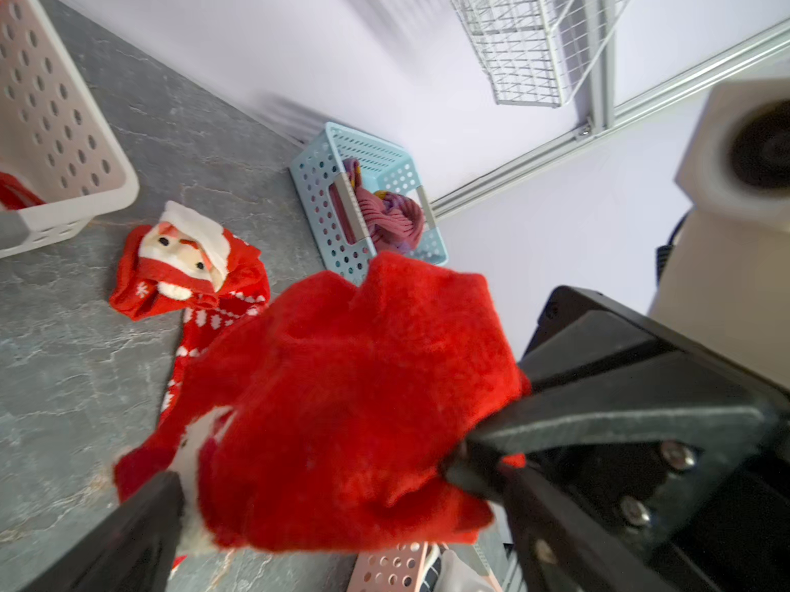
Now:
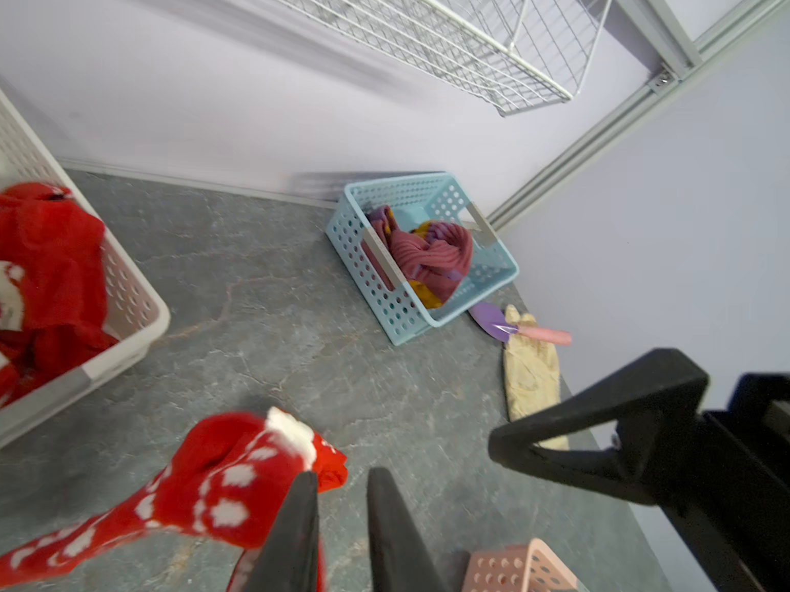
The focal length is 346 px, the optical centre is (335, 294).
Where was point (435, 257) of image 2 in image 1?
[393, 223]
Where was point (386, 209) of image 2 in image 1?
[355, 162]
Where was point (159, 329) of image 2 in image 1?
[121, 201]
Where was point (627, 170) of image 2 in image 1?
[541, 198]
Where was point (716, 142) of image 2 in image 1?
[605, 195]
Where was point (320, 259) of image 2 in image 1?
[281, 193]
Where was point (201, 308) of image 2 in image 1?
[149, 202]
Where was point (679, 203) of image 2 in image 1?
[570, 236]
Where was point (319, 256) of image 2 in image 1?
[280, 189]
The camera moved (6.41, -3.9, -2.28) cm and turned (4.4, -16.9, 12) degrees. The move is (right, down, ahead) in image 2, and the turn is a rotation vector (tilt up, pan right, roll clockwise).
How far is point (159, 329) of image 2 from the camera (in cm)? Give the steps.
Same point in image 1: (121, 201)
Lens distortion: small
Without the rotation = (121, 201) rotated by (-4.4, 16.9, -12) degrees = (235, 269)
Disparity in x = 235 - 159 = 76 px
Pixels from centre = 235 - 335 = -100 px
Depth = (focal length · move right - pixels from centre · move ahead) / disparity = (346 · 6.41 - (-100) · (-2.28)) / 76 = (2217.86 - 228) / 76 = 1989.86 / 76 = 26.2 cm
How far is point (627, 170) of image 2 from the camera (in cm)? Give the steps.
Same point in image 1: (541, 198)
Lens distortion: small
Without the rotation = (541, 198) rotated by (-4.4, 16.9, -12) degrees = (674, 144)
Disparity in x = 674 - 627 = 47 px
Pixels from centre = 674 - 335 = 339 px
Depth = (focal length · move right - pixels from centre · move ahead) / disparity = (346 · 6.41 - 339 · (-2.28)) / 47 = (2217.86 - (-772.92)) / 47 = 2990.78 / 47 = 63.6 cm
